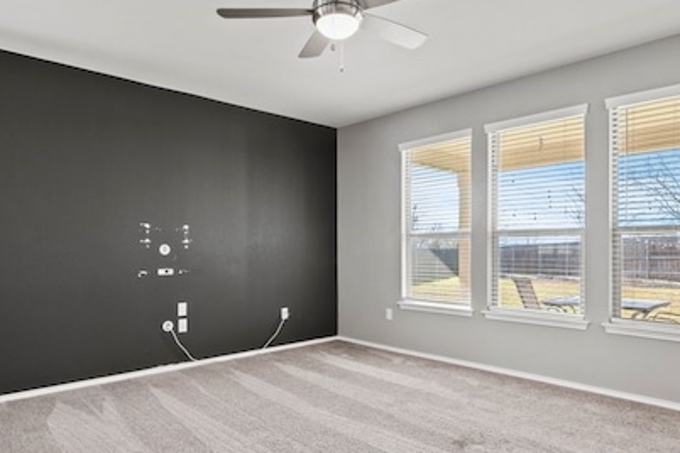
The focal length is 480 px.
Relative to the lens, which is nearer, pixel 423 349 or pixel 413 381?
pixel 413 381

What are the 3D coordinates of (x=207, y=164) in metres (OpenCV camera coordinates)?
(-1.35, -0.62, 4.88)

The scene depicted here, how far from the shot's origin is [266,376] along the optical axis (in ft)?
13.8

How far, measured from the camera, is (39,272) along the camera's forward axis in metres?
3.81

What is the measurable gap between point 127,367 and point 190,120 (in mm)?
2411

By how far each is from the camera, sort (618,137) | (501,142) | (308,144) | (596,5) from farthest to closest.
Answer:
(308,144)
(501,142)
(618,137)
(596,5)

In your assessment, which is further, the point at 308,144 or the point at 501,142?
the point at 308,144

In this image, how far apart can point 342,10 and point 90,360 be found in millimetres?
3442

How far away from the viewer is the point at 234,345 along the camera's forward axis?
496 centimetres

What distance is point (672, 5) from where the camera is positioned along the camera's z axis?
3016 millimetres

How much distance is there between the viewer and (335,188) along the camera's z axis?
19.9 feet

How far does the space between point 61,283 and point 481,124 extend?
3.96m

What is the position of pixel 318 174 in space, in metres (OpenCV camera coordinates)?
(-0.26, -0.63, 5.87)

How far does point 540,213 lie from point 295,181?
9.03 ft

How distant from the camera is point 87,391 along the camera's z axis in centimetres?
381

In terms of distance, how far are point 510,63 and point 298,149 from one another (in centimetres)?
260

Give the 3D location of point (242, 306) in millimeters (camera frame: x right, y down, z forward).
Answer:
(-1035, 863, 5054)

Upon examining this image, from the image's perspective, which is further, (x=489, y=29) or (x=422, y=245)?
(x=422, y=245)

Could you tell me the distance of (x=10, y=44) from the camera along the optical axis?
3647mm

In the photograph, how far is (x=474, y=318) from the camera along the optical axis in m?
4.50

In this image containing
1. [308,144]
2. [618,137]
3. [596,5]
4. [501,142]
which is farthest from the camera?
[308,144]

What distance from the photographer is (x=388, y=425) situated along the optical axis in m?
3.06

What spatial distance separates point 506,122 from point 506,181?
1.75ft
